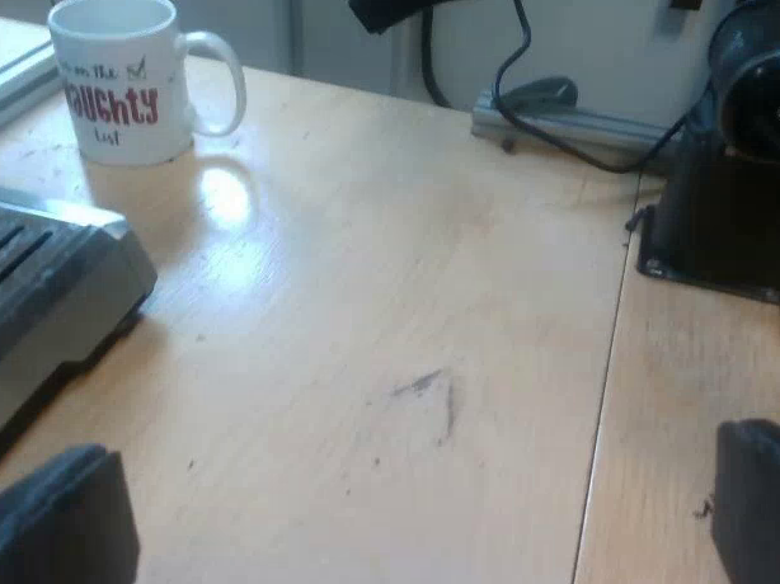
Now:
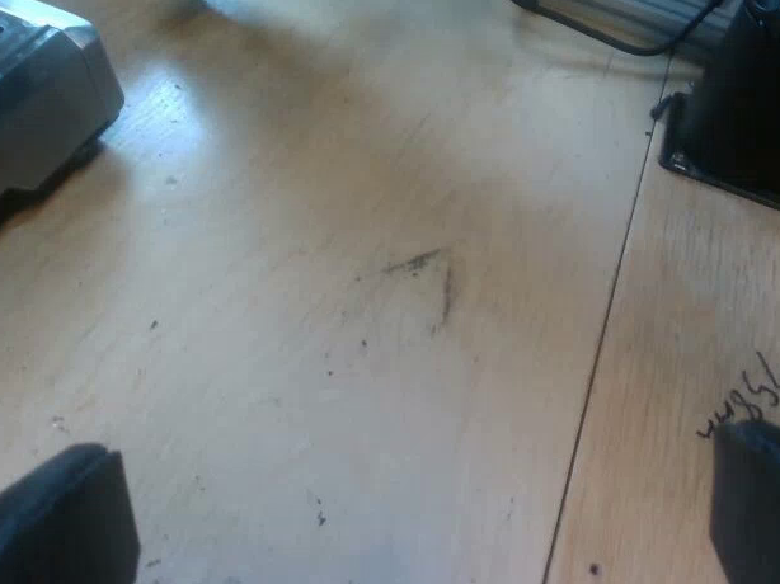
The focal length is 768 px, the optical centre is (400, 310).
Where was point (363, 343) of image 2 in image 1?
[377, 462]
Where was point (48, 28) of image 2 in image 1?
[90, 227]
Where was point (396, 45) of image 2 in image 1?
[391, 196]
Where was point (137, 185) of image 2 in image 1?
[172, 345]
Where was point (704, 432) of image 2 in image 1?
[701, 512]
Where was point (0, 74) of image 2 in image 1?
[52, 270]
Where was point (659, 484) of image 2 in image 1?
[661, 567]
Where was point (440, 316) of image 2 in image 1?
[444, 431]
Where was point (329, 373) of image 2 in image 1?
[346, 493]
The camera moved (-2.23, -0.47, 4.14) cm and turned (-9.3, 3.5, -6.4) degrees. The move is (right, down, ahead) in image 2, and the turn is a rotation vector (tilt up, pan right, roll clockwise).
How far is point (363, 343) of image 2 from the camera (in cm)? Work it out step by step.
Match in image 1: (377, 462)
Lens distortion: small
With the camera's turn undone = (377, 462) rotated by (9.3, -3.5, 6.4) degrees = (321, 330)
Shift in x = 321 − 363 = -42 px
Pixels from centre = 321 − 400 = -79 px
Depth = (focal length × move right − pixels from centre × move ahead) / shift = (768 × (-2.23) − (-79) × 4.14) / (-42) = (-1712.64 − (-327.06)) / (-42) = -1385.58 / (-42) = 33.0 cm
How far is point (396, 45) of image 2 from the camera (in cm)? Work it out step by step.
Match in image 1: (391, 196)
Lens distortion: small
With the camera's turn undone = (391, 196) rotated by (9.3, -3.5, 6.4) degrees = (363, 61)
Shift in x = 363 − 396 = -33 px
Pixels from centre = 363 − 400 = -37 px
Depth = (focal length × move right − pixels from centre × move ahead) / shift = (768 × (-2.23) − (-37) × 4.14) / (-33) = (-1712.64 − (-153.18)) / (-33) = -1559.46 / (-33) = 47.3 cm
